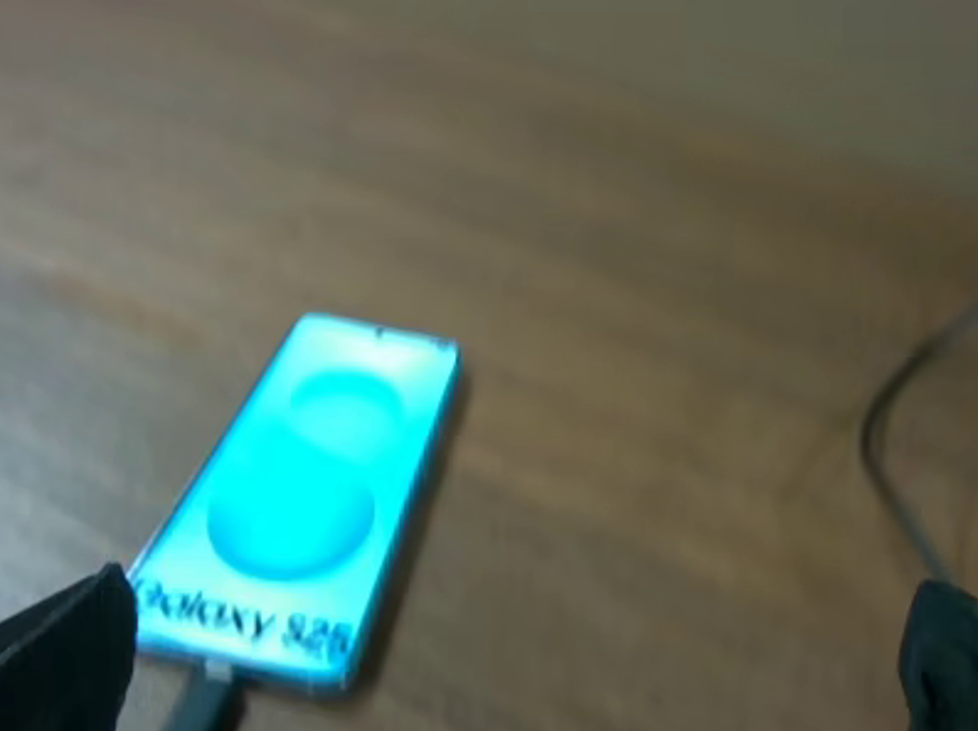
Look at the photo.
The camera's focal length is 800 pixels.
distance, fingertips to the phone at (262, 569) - 6.2 inches.
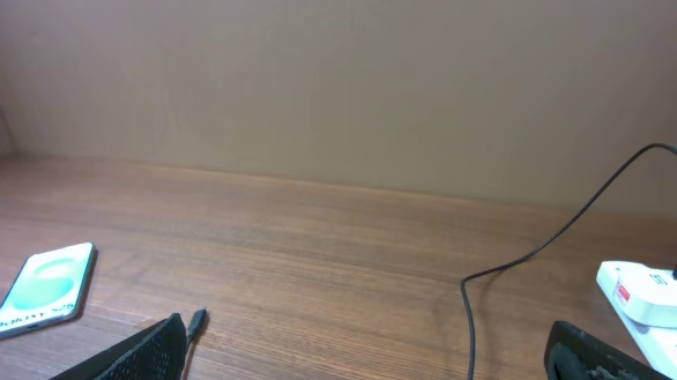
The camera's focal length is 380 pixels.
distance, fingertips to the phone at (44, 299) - 17.2 inches.
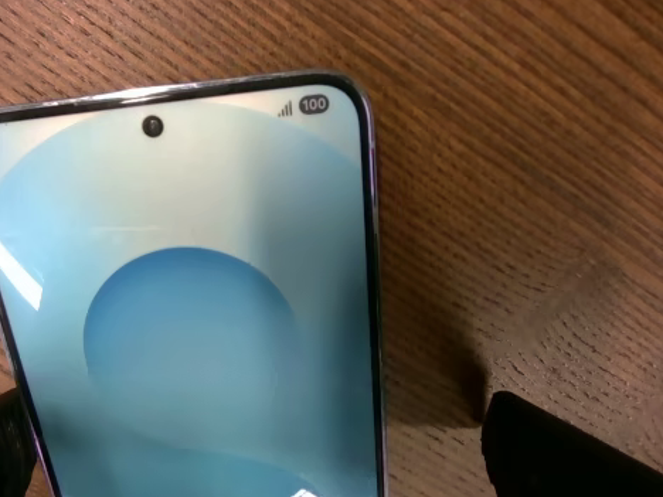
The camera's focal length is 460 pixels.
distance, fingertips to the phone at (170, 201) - 1.9 inches.
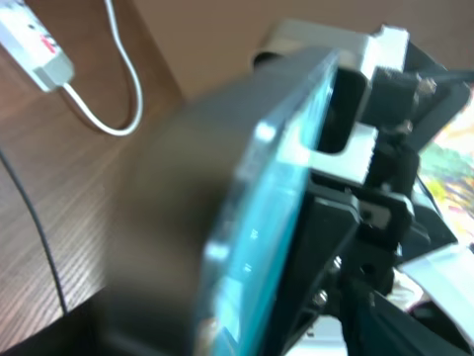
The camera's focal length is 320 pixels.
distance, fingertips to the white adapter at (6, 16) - 17.3 inches.
